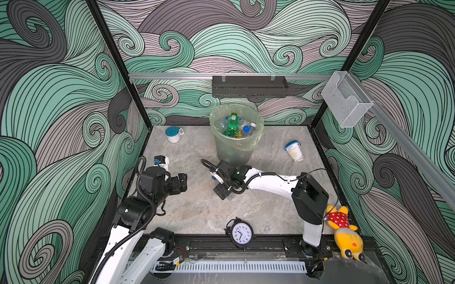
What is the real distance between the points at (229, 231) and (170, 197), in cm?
34.9
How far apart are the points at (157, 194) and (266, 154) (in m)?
0.735
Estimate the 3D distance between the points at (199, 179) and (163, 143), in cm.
36.0
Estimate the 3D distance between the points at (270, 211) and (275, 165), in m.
0.277
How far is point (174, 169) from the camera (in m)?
1.009
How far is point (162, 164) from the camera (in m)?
0.593
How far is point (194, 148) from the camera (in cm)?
111.0
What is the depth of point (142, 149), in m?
1.168
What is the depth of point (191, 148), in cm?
111.5
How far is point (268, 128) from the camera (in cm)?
122.7
